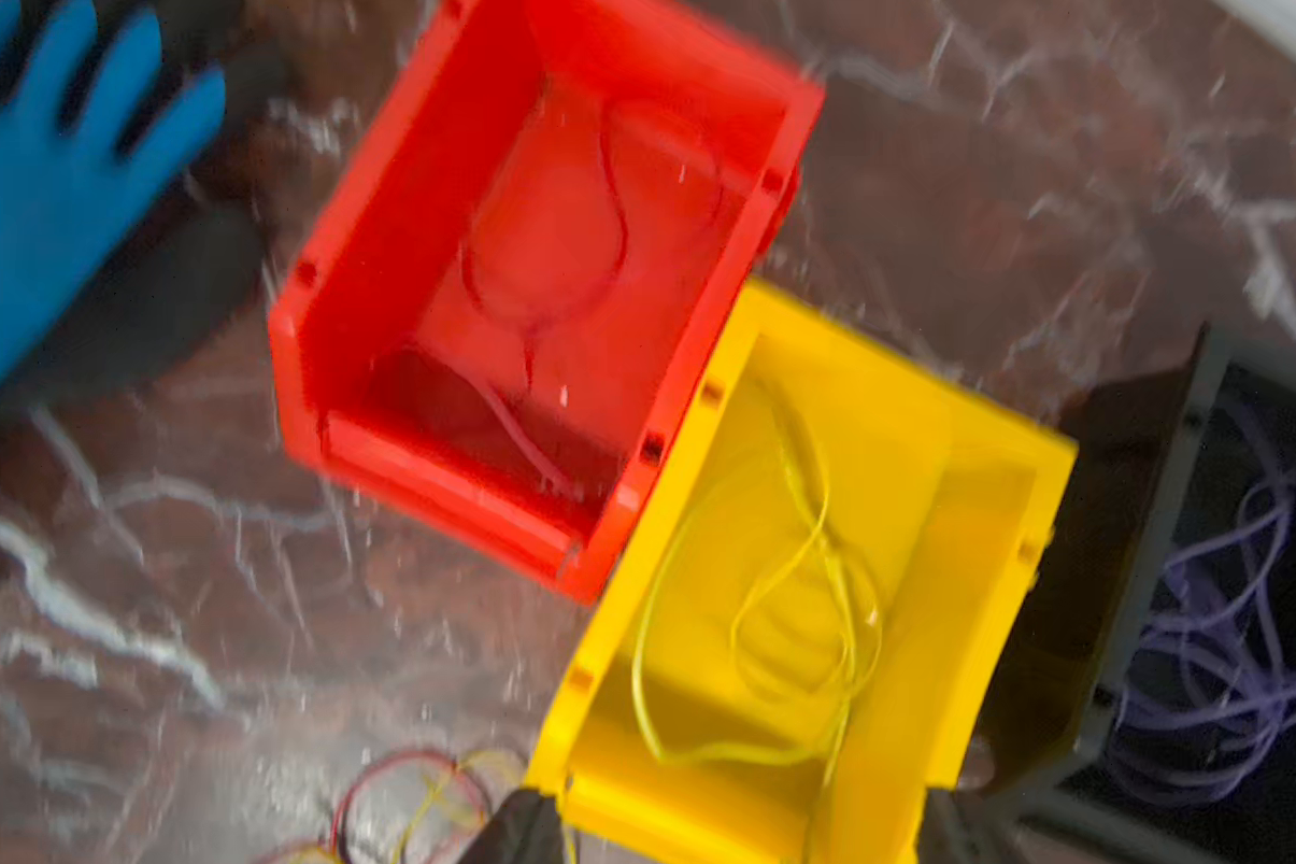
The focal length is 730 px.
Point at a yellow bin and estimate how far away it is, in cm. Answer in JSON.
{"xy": [857, 494], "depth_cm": 30.4}
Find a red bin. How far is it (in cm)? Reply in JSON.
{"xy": [556, 212], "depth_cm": 30.0}
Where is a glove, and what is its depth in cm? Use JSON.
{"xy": [75, 122], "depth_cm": 26.7}
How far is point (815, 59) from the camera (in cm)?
32.1
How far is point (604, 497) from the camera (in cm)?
29.2
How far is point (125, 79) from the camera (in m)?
0.262
